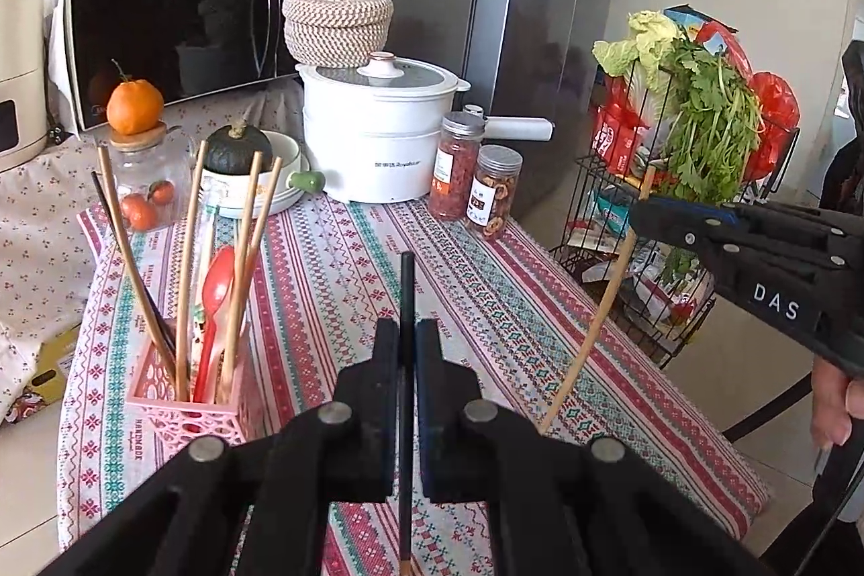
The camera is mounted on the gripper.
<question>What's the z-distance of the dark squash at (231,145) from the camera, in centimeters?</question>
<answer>Estimated at 50.3 centimeters.</answer>
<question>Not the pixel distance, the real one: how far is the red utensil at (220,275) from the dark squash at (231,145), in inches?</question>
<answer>The distance is about 13.3 inches.</answer>
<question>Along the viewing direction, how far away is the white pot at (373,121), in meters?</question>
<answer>0.515 meters, roughly.</answer>
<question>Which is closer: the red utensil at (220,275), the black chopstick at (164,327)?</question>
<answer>The nearer one is the red utensil.</answer>
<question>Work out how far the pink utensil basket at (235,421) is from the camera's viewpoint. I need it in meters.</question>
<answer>Looks like 0.219 meters.</answer>
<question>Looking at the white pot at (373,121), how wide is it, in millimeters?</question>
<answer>Roughly 194 millimeters.</answer>
